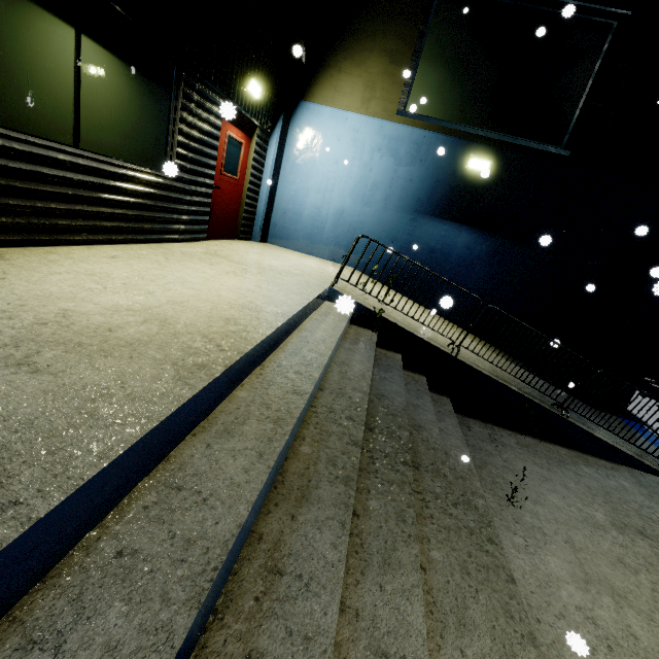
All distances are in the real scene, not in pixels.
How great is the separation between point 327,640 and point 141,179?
523 centimetres

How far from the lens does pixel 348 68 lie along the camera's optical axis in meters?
7.66

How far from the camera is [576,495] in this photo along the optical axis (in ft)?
14.3

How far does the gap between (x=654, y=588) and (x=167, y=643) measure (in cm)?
461

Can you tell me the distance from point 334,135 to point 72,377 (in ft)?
27.2

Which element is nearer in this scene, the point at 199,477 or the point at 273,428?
the point at 199,477

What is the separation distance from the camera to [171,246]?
5.24m

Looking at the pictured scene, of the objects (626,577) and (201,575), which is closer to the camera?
(201,575)

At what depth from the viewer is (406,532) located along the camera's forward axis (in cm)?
222

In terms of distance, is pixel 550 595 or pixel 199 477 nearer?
pixel 199 477

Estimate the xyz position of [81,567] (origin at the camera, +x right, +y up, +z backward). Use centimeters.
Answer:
(-83, -80, -111)

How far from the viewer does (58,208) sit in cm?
351

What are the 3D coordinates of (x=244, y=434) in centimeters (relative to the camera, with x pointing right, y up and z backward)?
(-50, -62, -194)

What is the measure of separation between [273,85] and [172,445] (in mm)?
8240

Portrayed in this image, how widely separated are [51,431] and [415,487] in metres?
2.75

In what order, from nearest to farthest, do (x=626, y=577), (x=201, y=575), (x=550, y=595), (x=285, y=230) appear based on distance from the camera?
(x=201, y=575) → (x=550, y=595) → (x=626, y=577) → (x=285, y=230)

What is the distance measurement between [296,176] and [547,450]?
8.00 metres

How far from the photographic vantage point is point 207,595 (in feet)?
3.74

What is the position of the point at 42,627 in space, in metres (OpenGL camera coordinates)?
(-0.83, -0.86, -0.95)

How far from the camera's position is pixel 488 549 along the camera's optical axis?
287cm

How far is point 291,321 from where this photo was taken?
139 inches

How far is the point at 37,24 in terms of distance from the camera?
2.96 meters

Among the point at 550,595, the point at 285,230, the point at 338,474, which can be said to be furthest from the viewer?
the point at 285,230
